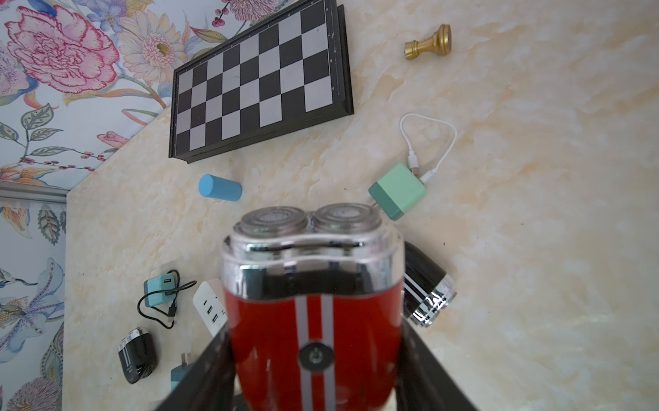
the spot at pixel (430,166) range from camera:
0.285 m
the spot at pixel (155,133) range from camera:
0.496 m
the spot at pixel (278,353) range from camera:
0.069 m
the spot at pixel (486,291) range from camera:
0.252 m
